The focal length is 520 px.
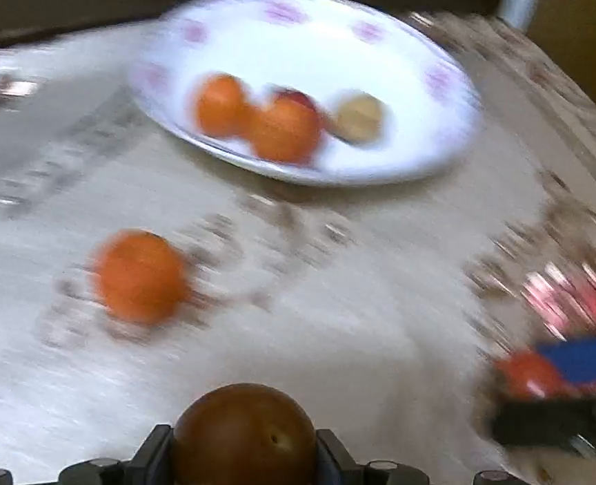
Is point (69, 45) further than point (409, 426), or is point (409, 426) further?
point (69, 45)

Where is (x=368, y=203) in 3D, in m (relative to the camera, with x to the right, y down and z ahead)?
(0.034, -0.019, 0.248)

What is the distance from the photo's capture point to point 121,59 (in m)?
0.294

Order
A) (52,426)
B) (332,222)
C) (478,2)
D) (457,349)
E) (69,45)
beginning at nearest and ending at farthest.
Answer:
(52,426) < (457,349) < (332,222) < (69,45) < (478,2)

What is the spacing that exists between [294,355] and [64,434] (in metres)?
0.089

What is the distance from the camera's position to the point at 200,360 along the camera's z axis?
0.183m

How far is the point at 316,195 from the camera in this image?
0.809ft

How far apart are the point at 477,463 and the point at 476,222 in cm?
12.3

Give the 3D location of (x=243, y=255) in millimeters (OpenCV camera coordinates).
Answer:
(-23, 6, 217)

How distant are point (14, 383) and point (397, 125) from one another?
22.8cm

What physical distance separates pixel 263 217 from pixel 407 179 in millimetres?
81

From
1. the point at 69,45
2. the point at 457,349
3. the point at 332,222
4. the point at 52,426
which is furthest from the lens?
the point at 69,45

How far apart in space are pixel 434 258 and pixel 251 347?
0.097m

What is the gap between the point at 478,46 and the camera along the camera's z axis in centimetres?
38.1

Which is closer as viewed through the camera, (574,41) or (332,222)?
(332,222)

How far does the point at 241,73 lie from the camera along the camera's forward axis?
29.0 centimetres

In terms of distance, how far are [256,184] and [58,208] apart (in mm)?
95

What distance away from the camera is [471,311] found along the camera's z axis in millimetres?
215

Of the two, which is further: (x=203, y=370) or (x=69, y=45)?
(x=69, y=45)

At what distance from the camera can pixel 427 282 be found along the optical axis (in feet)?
0.728

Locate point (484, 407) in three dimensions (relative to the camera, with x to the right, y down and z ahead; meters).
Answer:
(0.076, 0.062, 0.187)

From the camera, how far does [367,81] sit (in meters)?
0.302

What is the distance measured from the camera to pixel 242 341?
0.191 m
